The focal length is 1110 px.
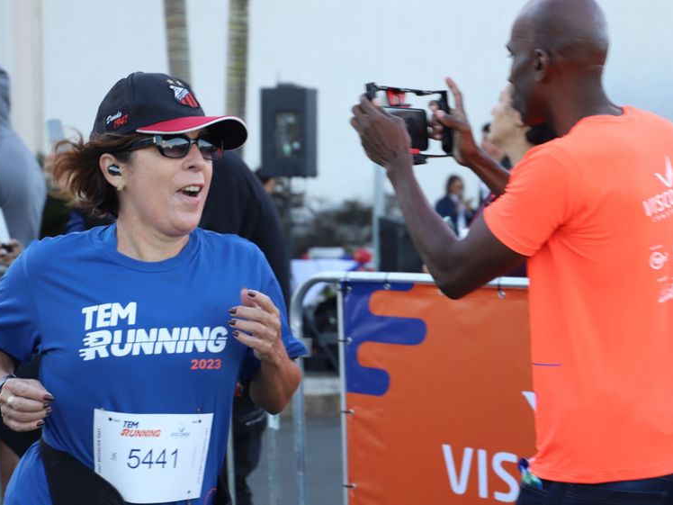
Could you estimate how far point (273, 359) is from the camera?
2651mm

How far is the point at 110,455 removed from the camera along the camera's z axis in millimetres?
2625

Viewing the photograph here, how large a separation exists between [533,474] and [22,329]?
1273 millimetres

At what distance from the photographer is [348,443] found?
410 cm

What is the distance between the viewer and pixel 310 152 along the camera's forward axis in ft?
32.8

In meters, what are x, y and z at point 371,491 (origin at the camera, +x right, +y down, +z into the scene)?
(0.13, 0.87, 4.04)

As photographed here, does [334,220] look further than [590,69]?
Yes

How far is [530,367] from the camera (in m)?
3.61

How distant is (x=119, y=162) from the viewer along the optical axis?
278 cm

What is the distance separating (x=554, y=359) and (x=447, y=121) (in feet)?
2.89

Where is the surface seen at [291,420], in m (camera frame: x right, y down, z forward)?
(-0.35, 1.31, 8.63)

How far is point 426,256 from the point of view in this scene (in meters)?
2.57

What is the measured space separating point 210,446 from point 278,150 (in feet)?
23.9

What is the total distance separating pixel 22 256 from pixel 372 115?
37.0 inches

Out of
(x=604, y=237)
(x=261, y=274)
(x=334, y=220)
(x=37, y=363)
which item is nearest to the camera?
(x=604, y=237)

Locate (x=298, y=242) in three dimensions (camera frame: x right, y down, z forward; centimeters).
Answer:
(-45, -12, 1309)

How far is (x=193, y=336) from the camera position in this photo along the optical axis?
8.65 feet

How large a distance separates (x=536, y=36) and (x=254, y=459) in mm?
2527

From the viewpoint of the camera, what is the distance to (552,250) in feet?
7.93

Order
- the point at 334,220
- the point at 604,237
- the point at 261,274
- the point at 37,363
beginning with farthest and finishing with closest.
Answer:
the point at 334,220
the point at 37,363
the point at 261,274
the point at 604,237

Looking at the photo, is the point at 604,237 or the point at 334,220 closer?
the point at 604,237

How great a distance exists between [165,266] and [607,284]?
105 centimetres

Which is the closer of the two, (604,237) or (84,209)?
(604,237)
